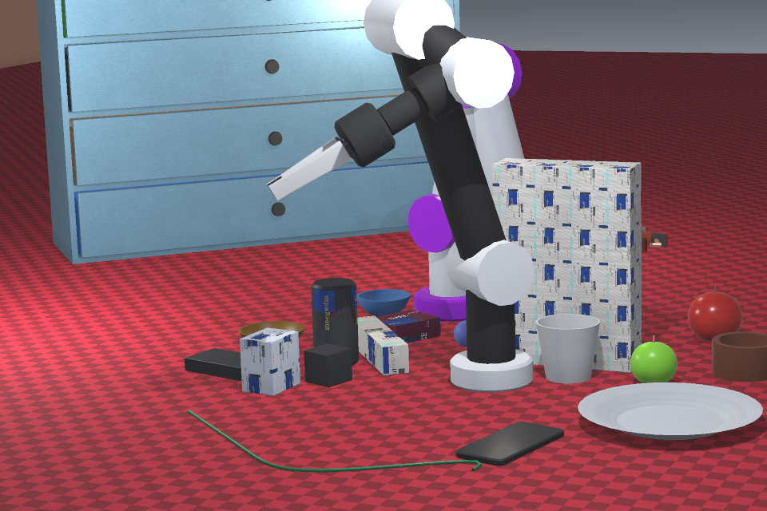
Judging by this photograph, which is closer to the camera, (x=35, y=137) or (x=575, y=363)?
(x=575, y=363)

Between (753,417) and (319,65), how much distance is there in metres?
1.472

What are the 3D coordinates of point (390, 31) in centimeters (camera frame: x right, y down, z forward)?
(0.9, -29.0, 232.6)

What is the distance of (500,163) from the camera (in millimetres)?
2567

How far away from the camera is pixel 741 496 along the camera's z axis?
2.030m

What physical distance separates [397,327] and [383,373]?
172 millimetres

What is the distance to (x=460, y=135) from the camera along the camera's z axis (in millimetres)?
2398

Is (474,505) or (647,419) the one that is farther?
(647,419)

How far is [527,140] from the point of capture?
4798mm

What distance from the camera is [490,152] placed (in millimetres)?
2801

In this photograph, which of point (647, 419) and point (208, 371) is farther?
point (208, 371)

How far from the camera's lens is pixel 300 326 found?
2.778 meters

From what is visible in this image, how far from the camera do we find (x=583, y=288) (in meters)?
2.547

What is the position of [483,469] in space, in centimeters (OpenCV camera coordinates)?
(12.0, 25.5, 215.1)

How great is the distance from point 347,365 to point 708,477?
625 millimetres

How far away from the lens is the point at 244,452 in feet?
7.362

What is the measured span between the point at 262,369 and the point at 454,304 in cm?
47.5
